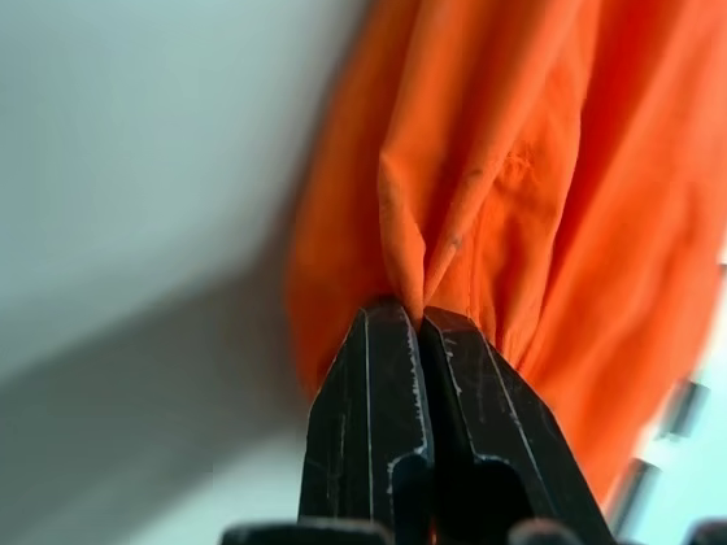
- the spot at pixel (165,483) depth (from camera): 4.2 inches
- the spot at pixel (527,262) camera range: 4.3 inches
- the spot at pixel (693,175) range from camera: 6.3 inches
- depth excess of the spot at pixel (696,305) over the spot at pixel (417,405): 4.6 inches
- measured depth of the spot at pixel (556,231): 4.7 inches
- depth at the spot at pixel (513,109): 3.4 inches
